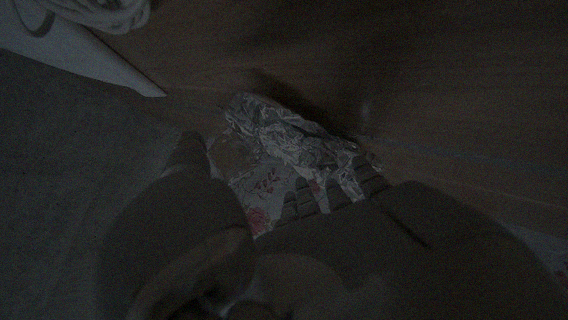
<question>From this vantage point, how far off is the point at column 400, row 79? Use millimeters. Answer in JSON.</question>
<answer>{"estimate_mm": 135}</answer>
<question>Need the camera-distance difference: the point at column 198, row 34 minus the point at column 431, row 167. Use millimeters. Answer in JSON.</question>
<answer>{"estimate_mm": -81}</answer>
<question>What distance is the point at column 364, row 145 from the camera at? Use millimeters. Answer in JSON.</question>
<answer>{"estimate_mm": 268}</answer>
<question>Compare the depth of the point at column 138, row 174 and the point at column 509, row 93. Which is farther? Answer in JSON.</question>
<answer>{"estimate": "point at column 138, row 174"}</answer>
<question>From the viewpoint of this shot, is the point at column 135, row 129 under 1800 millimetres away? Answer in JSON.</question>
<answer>{"estimate": true}</answer>
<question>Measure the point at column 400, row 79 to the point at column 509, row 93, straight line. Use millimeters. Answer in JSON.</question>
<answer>{"estimate_mm": 57}</answer>
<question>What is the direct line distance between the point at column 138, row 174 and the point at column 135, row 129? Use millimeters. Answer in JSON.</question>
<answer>{"estimate_mm": 180}</answer>
